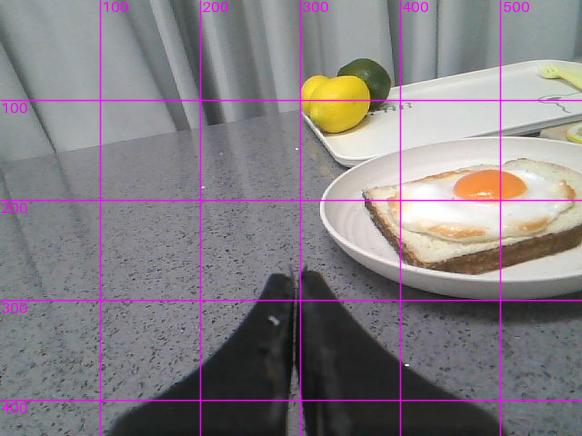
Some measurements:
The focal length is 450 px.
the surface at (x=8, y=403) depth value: 221 mm.
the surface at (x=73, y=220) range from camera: 426 mm.
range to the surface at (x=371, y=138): 497 mm.
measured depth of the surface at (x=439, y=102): 591 mm.
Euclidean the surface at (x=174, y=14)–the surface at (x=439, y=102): 378 mm.
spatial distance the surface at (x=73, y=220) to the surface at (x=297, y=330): 384 mm.
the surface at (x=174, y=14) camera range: 619 mm.
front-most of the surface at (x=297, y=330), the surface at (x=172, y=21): The surface at (x=297, y=330).
